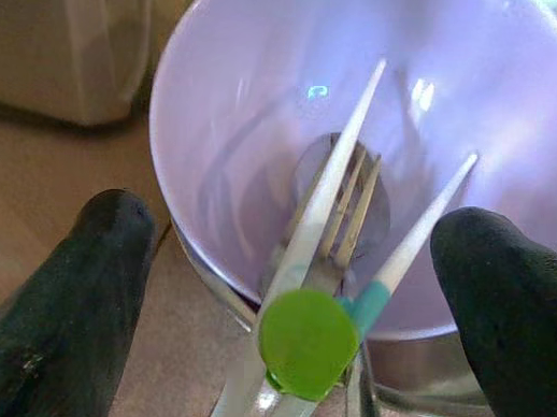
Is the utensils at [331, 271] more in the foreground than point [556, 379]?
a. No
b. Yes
a.
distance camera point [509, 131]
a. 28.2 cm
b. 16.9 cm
b.
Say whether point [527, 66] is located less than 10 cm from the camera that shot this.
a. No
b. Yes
a.
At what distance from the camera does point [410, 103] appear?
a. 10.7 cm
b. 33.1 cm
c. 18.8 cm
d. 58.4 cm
c.
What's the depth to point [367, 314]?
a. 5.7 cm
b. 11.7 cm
b.
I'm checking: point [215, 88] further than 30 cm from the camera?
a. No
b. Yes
a.
